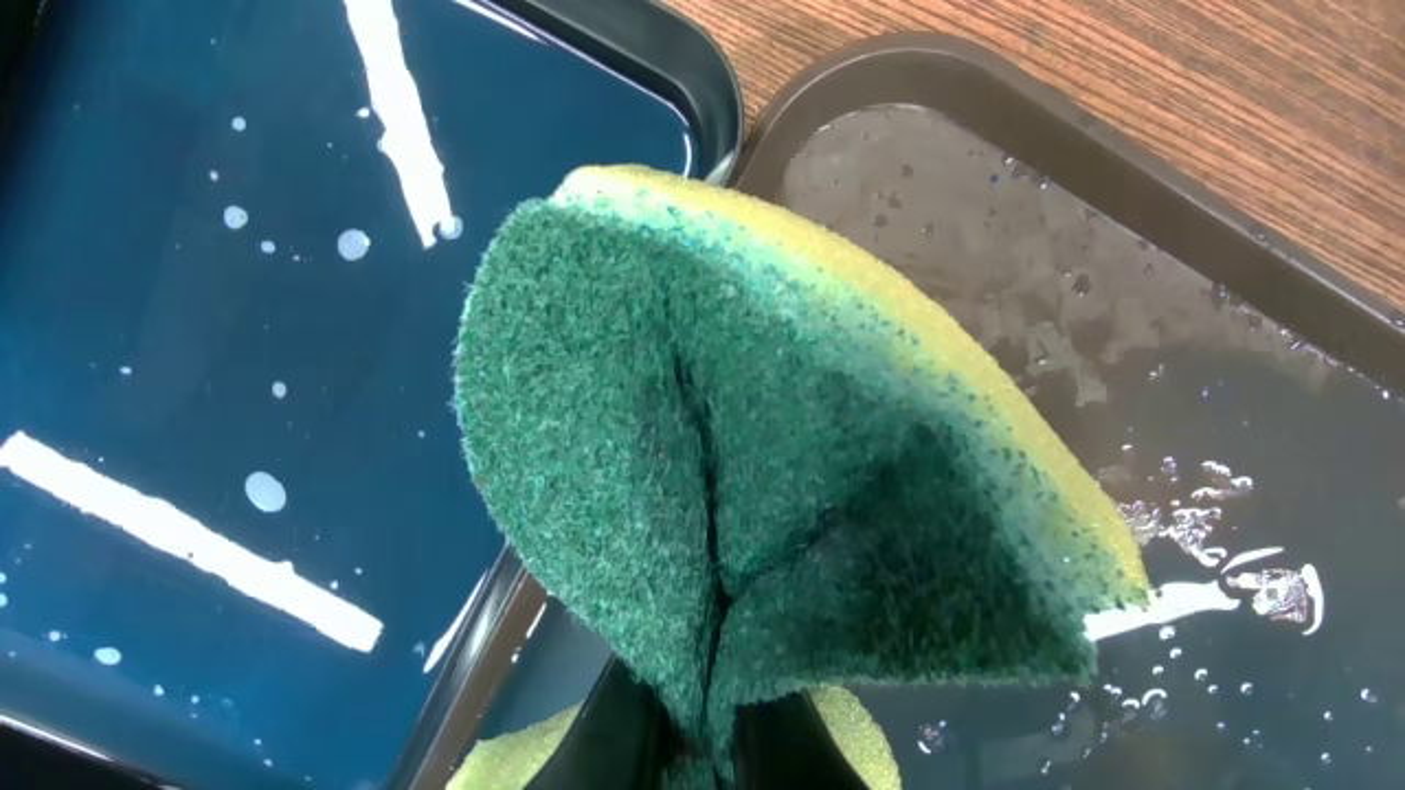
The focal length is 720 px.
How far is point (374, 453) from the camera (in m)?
0.206
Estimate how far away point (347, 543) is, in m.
0.210
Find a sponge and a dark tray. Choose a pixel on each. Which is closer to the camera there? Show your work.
Sponge: pixel (747, 483), depth ≈ 7.1 cm
Dark tray: pixel (1230, 439), depth ≈ 21.9 cm
Depths: 7.1 < 21.9
Closer to the camera: sponge
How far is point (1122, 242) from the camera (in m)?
0.208
